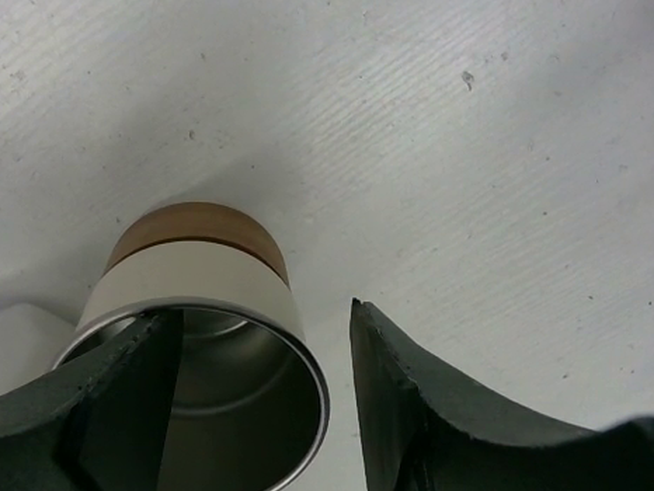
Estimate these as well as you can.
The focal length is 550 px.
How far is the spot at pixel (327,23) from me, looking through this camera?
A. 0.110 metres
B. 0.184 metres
B
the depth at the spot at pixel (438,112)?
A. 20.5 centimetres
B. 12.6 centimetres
A
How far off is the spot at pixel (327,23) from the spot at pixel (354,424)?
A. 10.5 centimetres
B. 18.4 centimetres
B
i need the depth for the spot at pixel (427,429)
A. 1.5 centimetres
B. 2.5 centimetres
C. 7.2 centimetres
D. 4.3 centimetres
C
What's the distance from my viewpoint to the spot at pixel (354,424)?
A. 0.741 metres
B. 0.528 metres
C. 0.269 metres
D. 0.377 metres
C
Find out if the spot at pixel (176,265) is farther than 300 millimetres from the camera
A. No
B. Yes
A
